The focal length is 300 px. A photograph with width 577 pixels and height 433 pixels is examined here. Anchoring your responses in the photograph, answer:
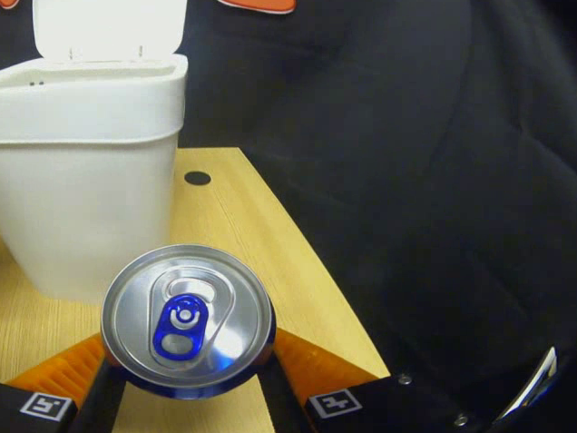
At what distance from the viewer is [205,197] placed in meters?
0.482

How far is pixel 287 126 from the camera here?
62.3cm

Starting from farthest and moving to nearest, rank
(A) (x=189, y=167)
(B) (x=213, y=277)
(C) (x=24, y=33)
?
(A) (x=189, y=167) > (C) (x=24, y=33) > (B) (x=213, y=277)

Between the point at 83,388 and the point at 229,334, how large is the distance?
0.201ft

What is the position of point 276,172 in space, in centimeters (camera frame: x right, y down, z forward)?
(-2.8, -12.3, 71.1)

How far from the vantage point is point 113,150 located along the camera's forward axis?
0.521ft

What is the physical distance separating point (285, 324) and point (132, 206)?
239 mm

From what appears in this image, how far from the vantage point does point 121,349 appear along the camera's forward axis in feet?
0.277

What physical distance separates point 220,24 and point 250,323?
499 mm

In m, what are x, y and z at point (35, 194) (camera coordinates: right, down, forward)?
(-0.189, -0.018, 0.158)

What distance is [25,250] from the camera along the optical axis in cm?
19.3

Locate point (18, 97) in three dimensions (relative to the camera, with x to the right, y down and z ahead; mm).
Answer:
(-161, -89, 107)

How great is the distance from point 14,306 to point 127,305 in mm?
295

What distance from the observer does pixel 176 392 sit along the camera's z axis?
84mm

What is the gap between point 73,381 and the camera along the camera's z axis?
0.070 meters

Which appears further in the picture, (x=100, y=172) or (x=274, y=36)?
(x=274, y=36)

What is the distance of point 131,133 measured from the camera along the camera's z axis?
6.14 inches

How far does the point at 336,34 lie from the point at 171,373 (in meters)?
0.583

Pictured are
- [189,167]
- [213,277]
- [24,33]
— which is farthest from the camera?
[189,167]

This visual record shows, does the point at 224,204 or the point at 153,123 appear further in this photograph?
the point at 224,204

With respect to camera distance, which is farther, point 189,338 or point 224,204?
point 224,204

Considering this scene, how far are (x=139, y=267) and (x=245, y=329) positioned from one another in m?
0.051

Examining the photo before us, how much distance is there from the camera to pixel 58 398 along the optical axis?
0.052 metres
